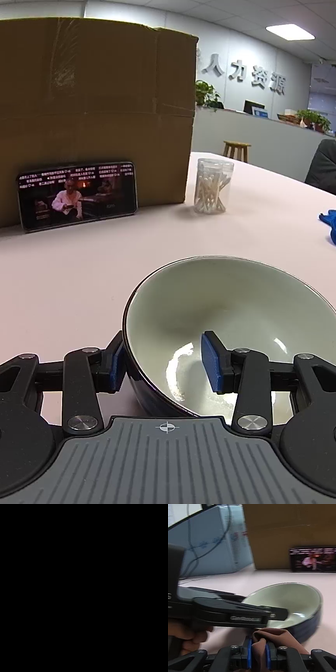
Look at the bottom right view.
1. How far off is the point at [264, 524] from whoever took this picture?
50.1 cm
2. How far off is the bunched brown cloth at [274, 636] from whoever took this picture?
12.4 cm
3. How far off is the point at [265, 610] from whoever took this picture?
18.3 cm
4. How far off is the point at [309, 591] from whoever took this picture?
23.2 cm
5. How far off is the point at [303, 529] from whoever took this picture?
44.2 cm
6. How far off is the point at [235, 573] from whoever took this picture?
61.2 cm
